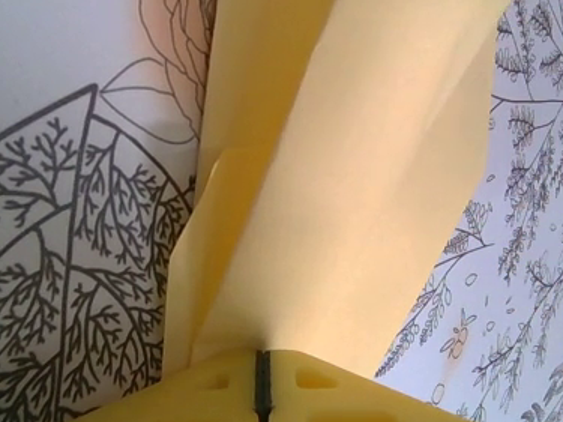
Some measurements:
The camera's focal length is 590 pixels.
(1) What is the depth value of the surface at <323, 128>?
Solution: From the lens, the surface at <323, 128> is about 0.093 metres away.
(2) distance from the surface at <236, 78> to the surface at <242, 39>?
Solution: Measured in 3D, the distance from the surface at <236, 78> to the surface at <242, 39> is 0.006 metres.
(3) At what distance from the camera does the surface at <114, 341> appear?
Solution: In this image, the depth of the surface at <114, 341> is roughly 0.079 metres.
(4) Any idea how far the surface at <129, 233> is from the surface at <114, 341>?
Solution: As the crow flies, the surface at <129, 233> to the surface at <114, 341> is 0.015 metres.
(5) The surface at <536, 334> further away than the surface at <171, 343>? Yes or no?
Solution: Yes.
